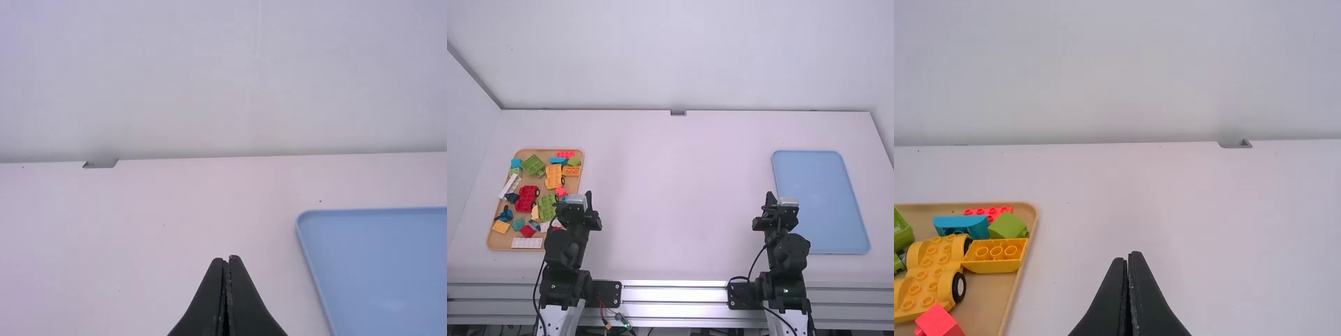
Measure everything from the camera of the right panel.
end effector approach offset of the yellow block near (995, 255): 15.4 cm
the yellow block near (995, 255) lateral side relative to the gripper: left
